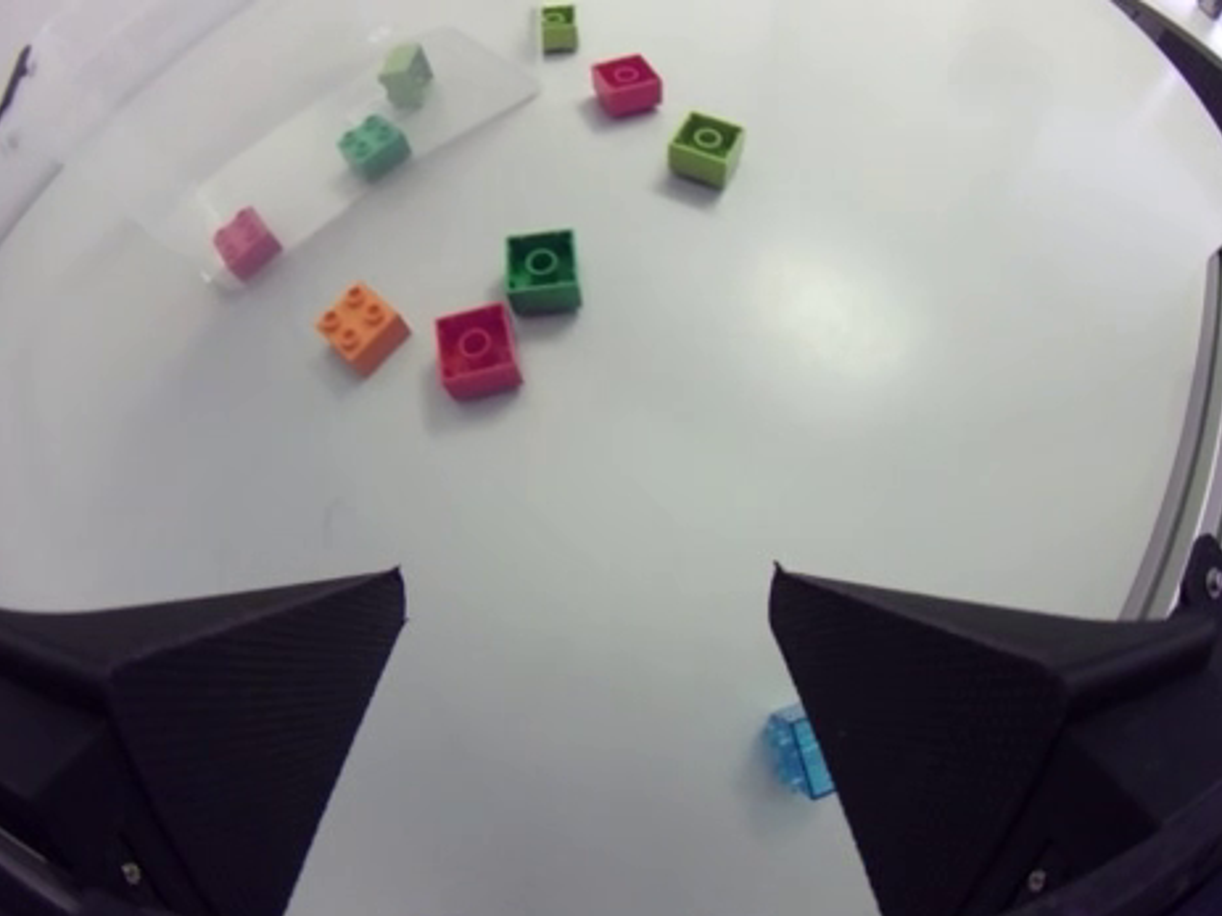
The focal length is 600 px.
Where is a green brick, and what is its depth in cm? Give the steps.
Position in the image: (542, 275)
Edges: (508, 277), (576, 269)
Size in pixels = sqrt((576 - 508)**2 + (277 - 269)**2) = 68 px
Real size ~ 3.1 cm
Depth = focal length * real size / size in pixels = 600 * 3.1 / 68 = 27.4 cm
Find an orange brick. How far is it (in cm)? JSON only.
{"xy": [360, 326], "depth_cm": 25.7}
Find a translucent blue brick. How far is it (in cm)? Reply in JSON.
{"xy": [787, 735], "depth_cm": 17.9}
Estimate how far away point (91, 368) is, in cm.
29.7
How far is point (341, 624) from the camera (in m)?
0.082
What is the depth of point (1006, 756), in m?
0.040
